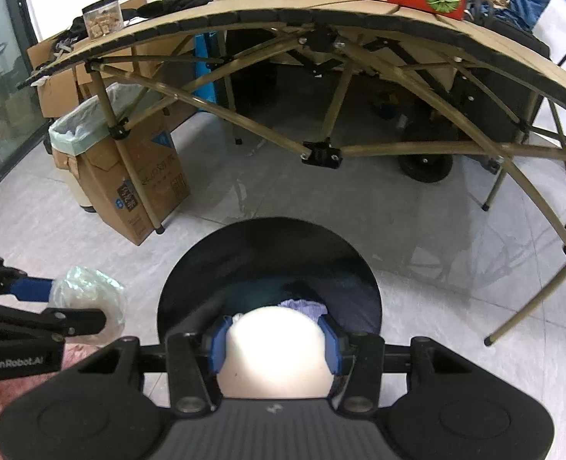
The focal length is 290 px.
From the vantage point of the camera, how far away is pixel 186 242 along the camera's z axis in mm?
667

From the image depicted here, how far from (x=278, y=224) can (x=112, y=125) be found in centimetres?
39.2

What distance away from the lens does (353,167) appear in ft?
2.69

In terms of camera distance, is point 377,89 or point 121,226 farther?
point 377,89

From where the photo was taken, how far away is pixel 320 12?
152mm

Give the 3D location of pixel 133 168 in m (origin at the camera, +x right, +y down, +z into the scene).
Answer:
(-0.315, -0.137, 0.538)

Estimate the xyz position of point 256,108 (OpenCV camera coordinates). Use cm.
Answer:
(-10.7, -50.4, 110.9)

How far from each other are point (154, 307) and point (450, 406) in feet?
2.00

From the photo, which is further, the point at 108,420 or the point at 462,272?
the point at 462,272

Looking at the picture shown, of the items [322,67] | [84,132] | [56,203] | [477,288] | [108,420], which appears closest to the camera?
[108,420]

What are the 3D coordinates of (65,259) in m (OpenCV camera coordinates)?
(-0.635, 0.073, 0.656)

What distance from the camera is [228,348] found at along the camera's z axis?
10.7 cm

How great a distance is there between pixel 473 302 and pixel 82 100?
5.572 ft

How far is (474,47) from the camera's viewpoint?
4.79 inches

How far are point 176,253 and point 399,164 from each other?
26.19 inches

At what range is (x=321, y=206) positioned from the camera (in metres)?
0.72

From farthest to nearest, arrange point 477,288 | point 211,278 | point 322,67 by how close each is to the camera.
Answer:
point 322,67, point 477,288, point 211,278

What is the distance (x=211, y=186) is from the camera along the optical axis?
79.9 cm

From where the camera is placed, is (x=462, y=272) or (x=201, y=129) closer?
(x=462, y=272)

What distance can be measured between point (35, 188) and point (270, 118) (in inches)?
44.00

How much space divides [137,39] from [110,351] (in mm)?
284

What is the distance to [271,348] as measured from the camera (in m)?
0.11

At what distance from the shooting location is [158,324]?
0.24 metres
